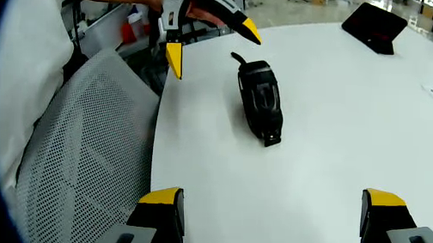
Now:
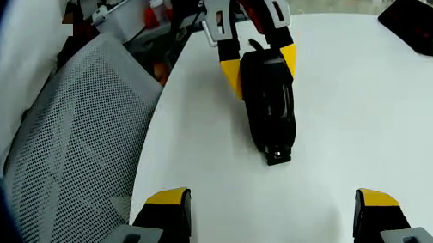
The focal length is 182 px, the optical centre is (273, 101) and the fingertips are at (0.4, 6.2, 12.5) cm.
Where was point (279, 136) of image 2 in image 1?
[273, 124]
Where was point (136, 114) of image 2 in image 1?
[140, 122]
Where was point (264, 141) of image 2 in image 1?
[261, 129]
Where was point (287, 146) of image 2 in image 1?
[277, 131]
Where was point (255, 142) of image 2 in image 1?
[253, 132]
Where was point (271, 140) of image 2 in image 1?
[267, 128]
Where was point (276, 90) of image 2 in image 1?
[267, 90]
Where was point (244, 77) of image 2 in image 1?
[243, 82]
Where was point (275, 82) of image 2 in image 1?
[265, 84]
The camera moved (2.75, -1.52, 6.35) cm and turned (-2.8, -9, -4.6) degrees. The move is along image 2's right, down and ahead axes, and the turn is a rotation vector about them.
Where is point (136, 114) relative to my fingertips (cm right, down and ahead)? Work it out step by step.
Same point in image 1: (140, 122)
Lens distortion: too large to triangulate
Depth by eye ≈ 23.6 cm
Right of the camera ≈ -22.4 cm
Down from the camera ≈ 2.2 cm
From the fingertips = (right, down, depth) − fingertips = (-22.4, 2.2, 23.6) − (0.4, 6.2, 12.5) = (-22.8, -4.0, 11.1) cm
Between the fingers? no
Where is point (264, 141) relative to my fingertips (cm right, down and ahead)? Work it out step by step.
Same point in image 1: (261, 129)
Lens distortion: small
With the camera's turn undone = (261, 129) rotated by (2.8, 9, 4.6) degrees = (288, 120)
Parallax in x = 288 − 264 = 24 px
Pixels from centre = 288 − 273 = 15 px
Depth = (focal length × move right − pixels from centre × move ahead) ÷ parallax = (182 × 2.75 − 15 × 6.35) ÷ 24 = (500.5 − 95.25) ÷ 24 = 405.25 ÷ 24 = 16.9 cm
Right of the camera = (x − centre x) × depth ÷ focal length = (264 − 273) × 16.9 ÷ 182 = -0.8 cm
Down from the camera = (y − centre y) × depth ÷ focal length = (141 − 101) × 16.9 ÷ 182 = 3.7 cm
From the fingertips = (right, down, depth) − fingertips = (-0.8, 3.7, 16.9) − (0.4, 6.2, 12.5) = (-1.2, -2.5, 4.4) cm
Between the fingers? no
